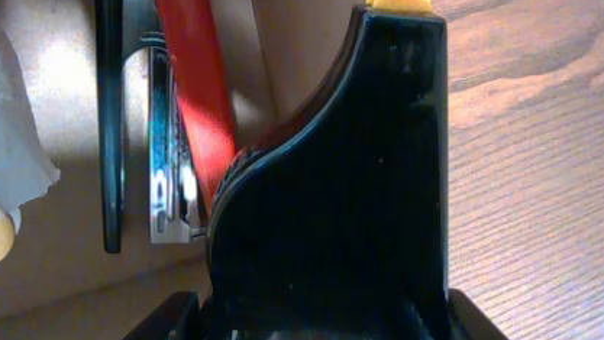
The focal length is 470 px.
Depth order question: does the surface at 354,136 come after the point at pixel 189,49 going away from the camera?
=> no
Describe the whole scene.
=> A glossy black object with a curved side and a yellowish top is in front of the camera, with dark gripper fingers at the bottom edge. To its left is a box or tray holding a red item, a thin black stick, a shiny metallic piece and something white. A wood-grain surface lies on the right.
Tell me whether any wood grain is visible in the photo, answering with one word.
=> Yes
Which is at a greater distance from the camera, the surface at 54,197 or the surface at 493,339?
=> surface at 54,197
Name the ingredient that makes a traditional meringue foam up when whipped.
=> Egg whites
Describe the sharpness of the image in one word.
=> Blurry
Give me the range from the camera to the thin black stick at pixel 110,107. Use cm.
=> 15.6
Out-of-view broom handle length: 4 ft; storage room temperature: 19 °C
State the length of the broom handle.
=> The broom handle is 4 ft long.
